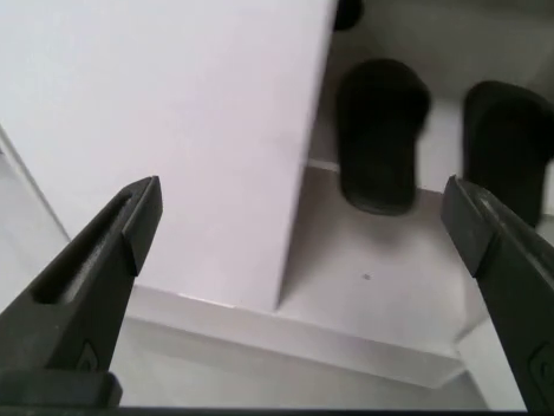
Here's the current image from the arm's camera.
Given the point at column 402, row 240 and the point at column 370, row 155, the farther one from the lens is the point at column 402, row 240.
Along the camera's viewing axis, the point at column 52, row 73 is 28.5 centimetres out.
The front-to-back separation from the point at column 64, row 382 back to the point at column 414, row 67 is 42.0 centimetres.
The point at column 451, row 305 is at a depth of 54.1 centimetres.
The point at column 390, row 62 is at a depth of 44.1 centimetres.
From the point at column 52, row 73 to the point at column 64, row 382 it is 28.8 centimetres.
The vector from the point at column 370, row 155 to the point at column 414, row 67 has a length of 18.4 centimetres.
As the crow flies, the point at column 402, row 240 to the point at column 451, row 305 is 11.5 centimetres.
